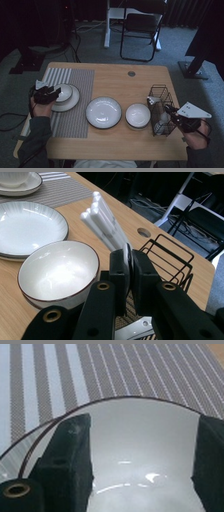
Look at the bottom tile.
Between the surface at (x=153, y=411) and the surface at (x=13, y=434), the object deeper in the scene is the surface at (x=13, y=434).
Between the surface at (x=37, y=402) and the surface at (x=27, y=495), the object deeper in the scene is the surface at (x=37, y=402).
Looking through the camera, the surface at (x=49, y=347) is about 32.1 centimeters away.
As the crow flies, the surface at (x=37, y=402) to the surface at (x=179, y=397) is 13.1 centimeters.
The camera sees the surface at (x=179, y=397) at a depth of 28.7 centimeters.
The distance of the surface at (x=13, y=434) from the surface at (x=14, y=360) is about 9.6 centimeters.
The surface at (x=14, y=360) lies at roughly 30.1 centimeters from the camera.
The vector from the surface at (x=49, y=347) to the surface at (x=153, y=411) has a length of 18.9 centimeters.
